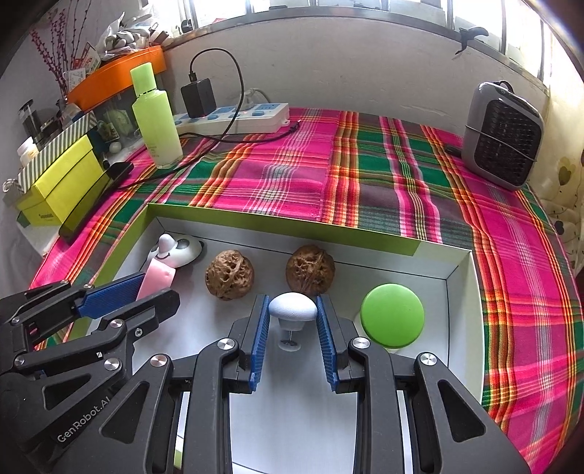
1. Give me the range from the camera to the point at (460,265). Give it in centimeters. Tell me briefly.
11.4 centimeters from the camera.
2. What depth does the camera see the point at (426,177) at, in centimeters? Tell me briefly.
Its depth is about 21.0 centimeters.
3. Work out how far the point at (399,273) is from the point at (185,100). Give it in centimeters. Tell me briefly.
It comes to 39.8 centimeters.
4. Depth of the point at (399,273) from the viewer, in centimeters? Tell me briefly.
13.9 centimeters.
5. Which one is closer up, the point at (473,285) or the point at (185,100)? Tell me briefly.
the point at (473,285)
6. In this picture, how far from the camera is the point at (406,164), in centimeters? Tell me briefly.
About 22.3 centimeters from the camera.
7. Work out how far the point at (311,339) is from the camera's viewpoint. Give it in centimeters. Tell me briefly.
Roughly 12.1 centimeters from the viewpoint.
